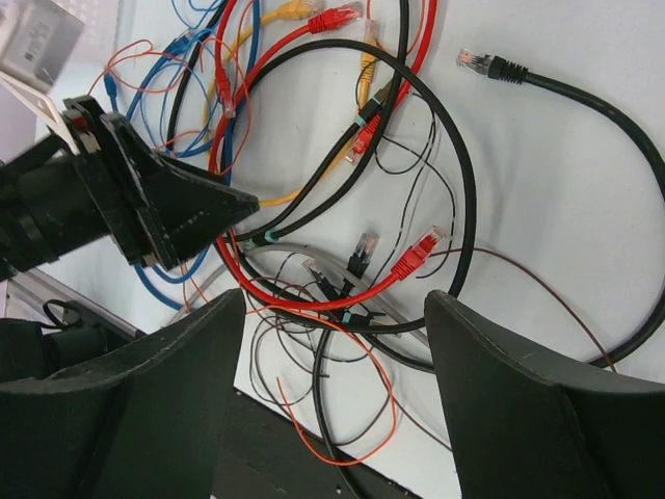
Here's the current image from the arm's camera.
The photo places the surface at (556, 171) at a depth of 248 millimetres.
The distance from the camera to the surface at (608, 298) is 235 millimetres.
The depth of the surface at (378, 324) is 294 millimetres.
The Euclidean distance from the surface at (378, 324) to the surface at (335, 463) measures 129 millimetres.
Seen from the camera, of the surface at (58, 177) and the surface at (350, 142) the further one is the surface at (350, 142).
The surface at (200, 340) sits 102 millimetres from the camera.
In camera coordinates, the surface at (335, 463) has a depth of 329 millimetres.
